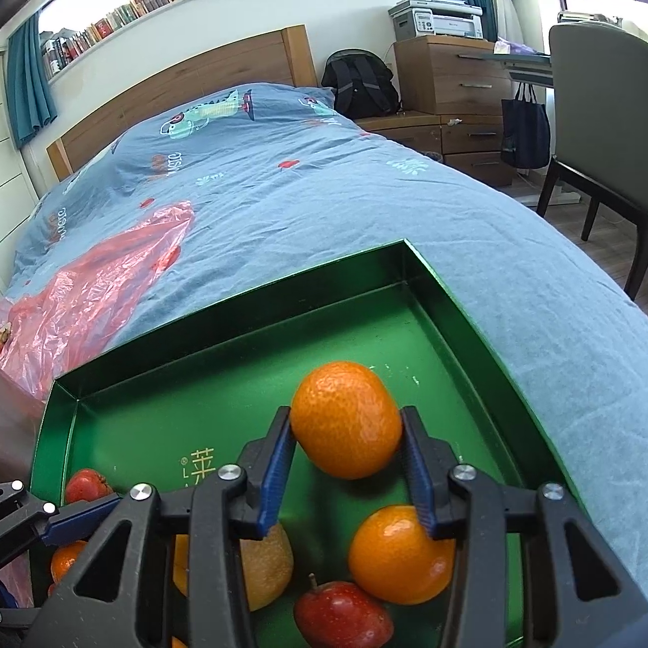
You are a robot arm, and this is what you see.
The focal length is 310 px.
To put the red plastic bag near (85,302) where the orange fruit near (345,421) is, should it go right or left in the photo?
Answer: Right.
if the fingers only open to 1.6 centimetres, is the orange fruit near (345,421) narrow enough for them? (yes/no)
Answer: No.
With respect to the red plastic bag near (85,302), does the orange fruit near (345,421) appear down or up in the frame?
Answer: Down.
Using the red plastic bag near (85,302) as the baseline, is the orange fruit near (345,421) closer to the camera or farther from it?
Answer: Closer.
